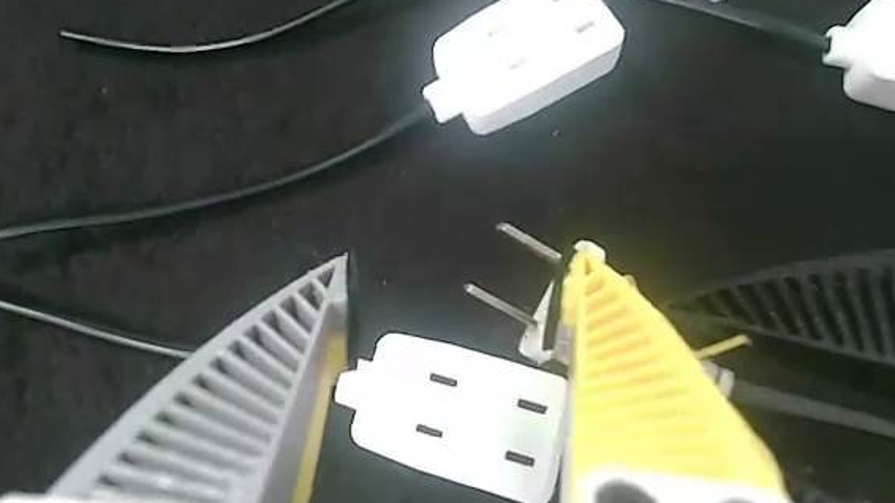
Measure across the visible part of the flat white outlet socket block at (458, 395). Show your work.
Actual size ≈ 2.9 cm
Endpoints: (434, 475), (473, 350)
Size in the image = √((473 − 434)² + (475 − 350)²) = 131 px
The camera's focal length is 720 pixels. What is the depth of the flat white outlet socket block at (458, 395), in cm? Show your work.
Distance = focal length × actual size ÷ size in the image = 720 × 2.9 ÷ 131 = 15.9 cm
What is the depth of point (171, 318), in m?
0.193
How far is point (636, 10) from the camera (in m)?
0.226
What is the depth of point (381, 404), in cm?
17.1
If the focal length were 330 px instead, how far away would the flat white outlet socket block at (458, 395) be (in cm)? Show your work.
Distance = focal length × actual size ÷ size in the image = 330 × 2.9 ÷ 131 = 7.3 cm
